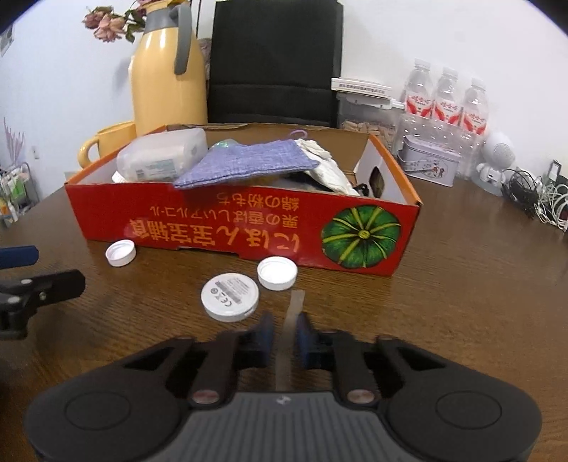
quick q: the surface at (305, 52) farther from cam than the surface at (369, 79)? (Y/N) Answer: N
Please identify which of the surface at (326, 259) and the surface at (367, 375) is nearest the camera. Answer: the surface at (367, 375)
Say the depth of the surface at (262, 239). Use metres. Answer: 0.203 meters
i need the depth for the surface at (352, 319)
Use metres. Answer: 0.179 meters
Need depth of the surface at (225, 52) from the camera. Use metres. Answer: 0.396 meters
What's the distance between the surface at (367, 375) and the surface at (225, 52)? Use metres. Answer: 0.563 meters
